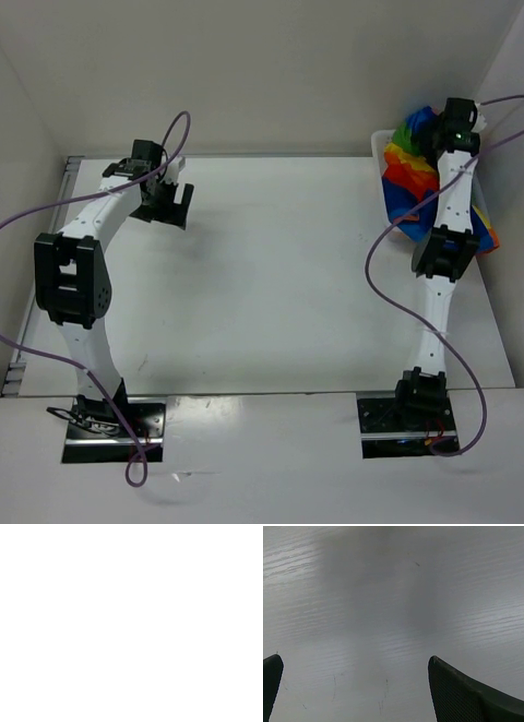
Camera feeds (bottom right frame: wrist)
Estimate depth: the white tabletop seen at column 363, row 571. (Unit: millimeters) I'd estimate 219 millimeters.
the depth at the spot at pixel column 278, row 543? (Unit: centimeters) 20.2 centimeters from the camera.
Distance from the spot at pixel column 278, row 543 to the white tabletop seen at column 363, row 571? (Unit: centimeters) Roughly 7.4 centimeters.
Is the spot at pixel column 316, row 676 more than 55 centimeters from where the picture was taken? no
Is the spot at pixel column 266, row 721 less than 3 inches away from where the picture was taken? no
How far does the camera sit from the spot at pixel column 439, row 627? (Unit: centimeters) Close to 24.6 centimeters.
